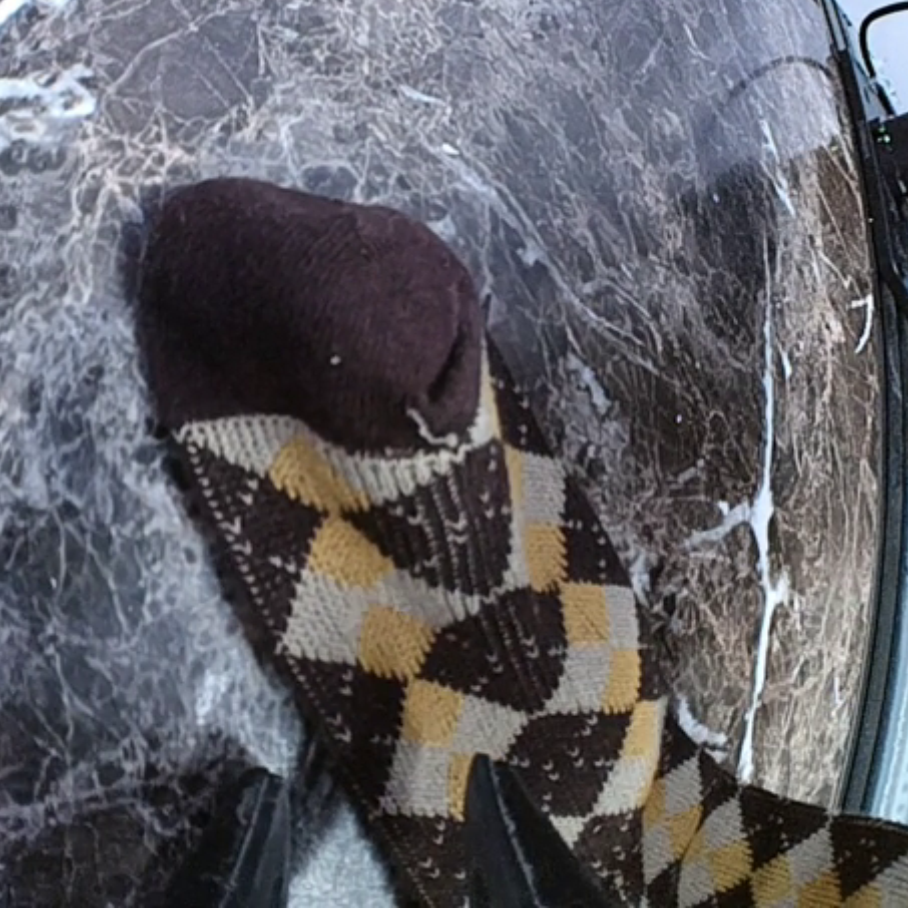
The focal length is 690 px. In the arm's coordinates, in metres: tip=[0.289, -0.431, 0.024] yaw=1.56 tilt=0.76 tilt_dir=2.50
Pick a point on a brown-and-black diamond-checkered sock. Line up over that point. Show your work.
Brown-and-black diamond-checkered sock: at (419, 566)
Going straight down, the gripper lands at: (347, 773)
Error right in the image: about 0.007 m
Error up in the image: about 0.033 m
Image right, in the arm's axes = (cos(yaw), sin(yaw)) = (cos(1.56), sin(1.56)) = (0.011, 1.000)
Image up, in the arm's axes = (-sin(yaw), cos(yaw)) = (-1.000, 0.011)
Move = error right * image right + error up * image up = 0.007 * (0.011, 1.000) + 0.033 * (-1.000, 0.011) = (-0.033, 0.007) m
New position = tip + move = (0.289, -0.431) + (-0.033, 0.007) = (0.256, -0.424) m
Distance to move = sqrt((-0.033)^2 + 0.007^2) = 0.034 m
Lined up already (within 0.02 m)? 0.034 >= 0.02, so no
